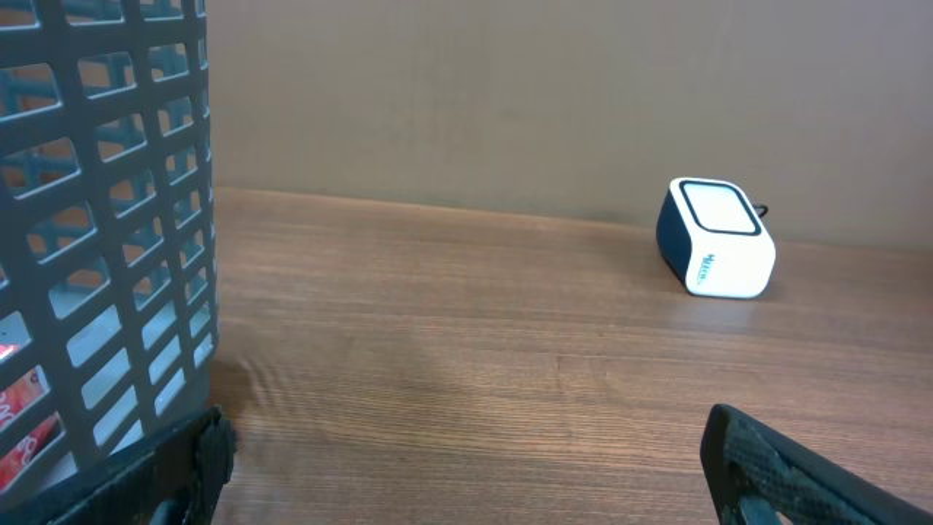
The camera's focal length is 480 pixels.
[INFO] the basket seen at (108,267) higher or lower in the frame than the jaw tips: Higher
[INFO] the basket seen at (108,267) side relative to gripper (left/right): Left
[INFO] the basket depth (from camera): 18.3 cm
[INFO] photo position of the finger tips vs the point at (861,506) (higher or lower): Higher
